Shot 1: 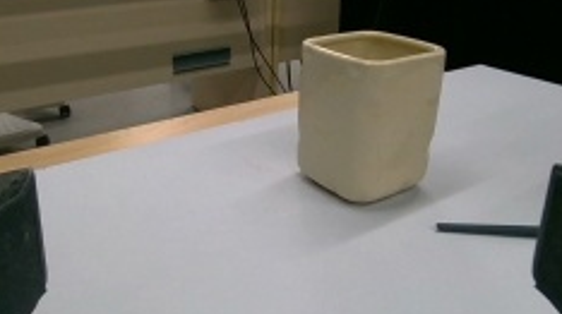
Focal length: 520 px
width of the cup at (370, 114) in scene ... 9.7 cm
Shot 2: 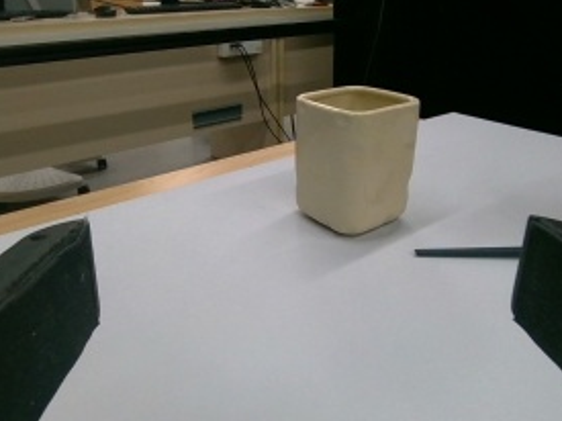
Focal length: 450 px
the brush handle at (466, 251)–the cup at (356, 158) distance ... 11.3 cm
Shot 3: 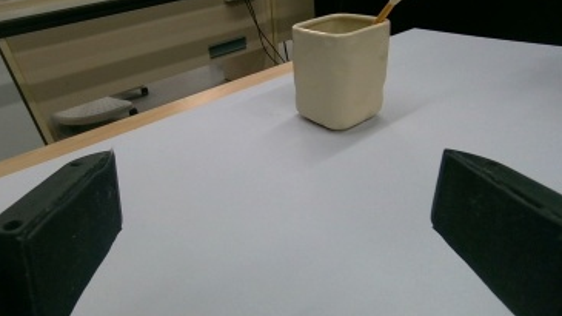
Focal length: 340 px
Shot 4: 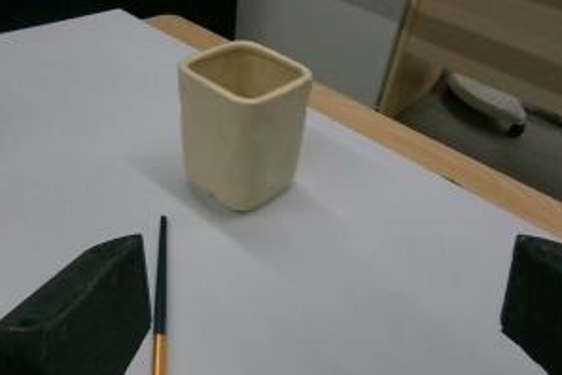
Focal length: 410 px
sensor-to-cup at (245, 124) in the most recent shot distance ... 28.0 cm
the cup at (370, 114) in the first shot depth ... 34.1 cm
